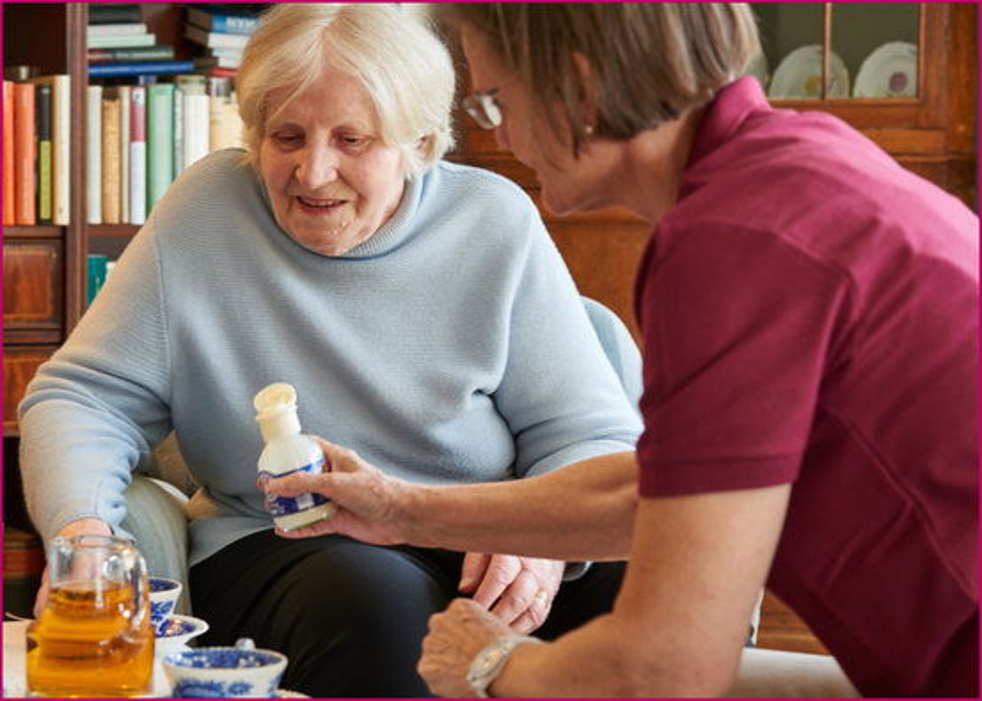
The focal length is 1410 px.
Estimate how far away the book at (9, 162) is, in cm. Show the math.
Edge pixels: (8, 80), (8, 226)
Real span ≈ 31.7 cm
Span in pixels = 226 - 80 = 146 px
Depth = focal length · real span / span in pixels = 1410 · 31.7 / 146 = 306.1 cm
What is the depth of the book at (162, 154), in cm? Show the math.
Edge pixels: (156, 84), (155, 204)
Real span ≈ 27.8 cm
Span in pixels = √((156 - 155)² + (204 - 84)²) = 120 px
Depth = focal length · real span / span in pixels = 1410 · 27.8 / 120 = 326.6 cm
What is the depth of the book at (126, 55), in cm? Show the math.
Edge pixels: (88, 56), (175, 52)
Real span ≈ 20.1 cm
Span in pixels = √((175 - 88)² + (56 - 52)²) = 87 px
Depth = focal length · real span / span in pixels = 1410 · 20.1 / 87 = 325.8 cm
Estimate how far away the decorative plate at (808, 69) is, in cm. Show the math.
Edge pixels: (768, 86), (850, 86)
Real span ≈ 18.7 cm
Span in pixels = 850 - 768 = 82 px
Depth = focal length · real span / span in pixels = 1410 · 18.7 / 82 = 321.5 cm
